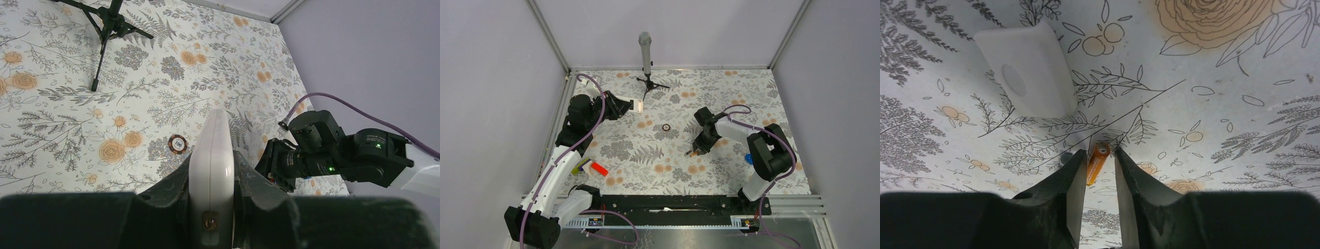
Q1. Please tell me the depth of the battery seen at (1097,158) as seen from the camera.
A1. 14.3cm.

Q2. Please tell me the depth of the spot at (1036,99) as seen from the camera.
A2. 11.6cm.

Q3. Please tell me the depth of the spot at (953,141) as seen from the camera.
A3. 16.6cm.

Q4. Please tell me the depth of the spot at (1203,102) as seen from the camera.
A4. 11.0cm.

